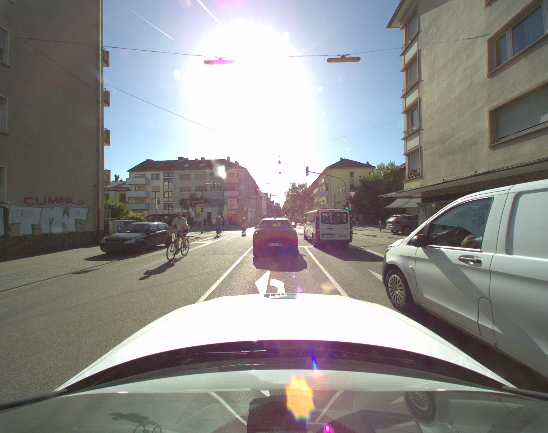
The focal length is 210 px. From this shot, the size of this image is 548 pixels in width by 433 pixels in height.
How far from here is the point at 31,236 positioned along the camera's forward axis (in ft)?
29.6

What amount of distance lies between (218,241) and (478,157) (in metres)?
14.0

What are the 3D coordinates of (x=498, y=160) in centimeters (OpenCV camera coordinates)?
(829, -201, 769)

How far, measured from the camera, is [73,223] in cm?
1089

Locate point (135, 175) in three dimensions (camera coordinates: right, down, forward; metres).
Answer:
(-30.40, -8.46, 43.81)

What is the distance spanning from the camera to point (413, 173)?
1284 centimetres

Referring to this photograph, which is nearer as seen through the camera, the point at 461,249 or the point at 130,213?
the point at 461,249

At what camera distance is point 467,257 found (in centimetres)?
219

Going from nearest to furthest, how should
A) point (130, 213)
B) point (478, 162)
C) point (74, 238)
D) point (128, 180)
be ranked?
point (478, 162) < point (74, 238) < point (130, 213) < point (128, 180)

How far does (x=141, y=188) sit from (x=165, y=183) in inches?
201

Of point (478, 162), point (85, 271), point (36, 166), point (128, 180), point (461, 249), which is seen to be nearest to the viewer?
point (461, 249)

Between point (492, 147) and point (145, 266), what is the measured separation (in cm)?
1338

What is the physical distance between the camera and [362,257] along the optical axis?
25.9ft

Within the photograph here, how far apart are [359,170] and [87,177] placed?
44395 mm

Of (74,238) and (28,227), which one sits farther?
(74,238)

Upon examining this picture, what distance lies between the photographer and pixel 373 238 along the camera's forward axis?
14.3 meters

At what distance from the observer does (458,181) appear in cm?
859

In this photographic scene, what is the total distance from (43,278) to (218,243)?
7473 mm

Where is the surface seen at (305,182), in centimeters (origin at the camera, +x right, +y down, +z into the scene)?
(753, -880, 5601)

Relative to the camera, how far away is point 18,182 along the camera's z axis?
859 cm

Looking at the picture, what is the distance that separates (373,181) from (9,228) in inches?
1596

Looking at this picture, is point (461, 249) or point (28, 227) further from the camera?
point (28, 227)

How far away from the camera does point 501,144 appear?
24.9 feet
